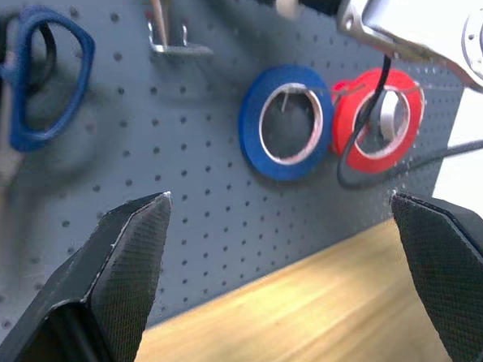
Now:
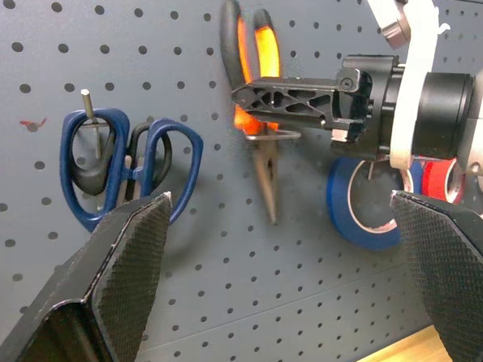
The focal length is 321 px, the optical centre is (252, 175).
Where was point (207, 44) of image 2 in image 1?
out of view
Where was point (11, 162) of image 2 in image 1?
out of view
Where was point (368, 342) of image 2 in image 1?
[268, 264]
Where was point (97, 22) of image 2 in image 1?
out of view
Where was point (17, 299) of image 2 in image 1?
out of view
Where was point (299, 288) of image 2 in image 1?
[206, 214]
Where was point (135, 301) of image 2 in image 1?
on the gripper
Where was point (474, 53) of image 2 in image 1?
out of view
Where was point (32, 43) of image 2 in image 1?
out of view
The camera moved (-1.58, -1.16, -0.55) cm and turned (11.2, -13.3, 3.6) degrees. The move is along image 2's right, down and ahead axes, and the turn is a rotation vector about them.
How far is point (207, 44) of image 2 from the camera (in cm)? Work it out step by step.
In image 1: out of view, so can't triangulate
Depth: about 25.4 cm
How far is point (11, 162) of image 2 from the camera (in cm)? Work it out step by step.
In image 1: out of view, so can't triangulate
Depth: about 21.4 cm
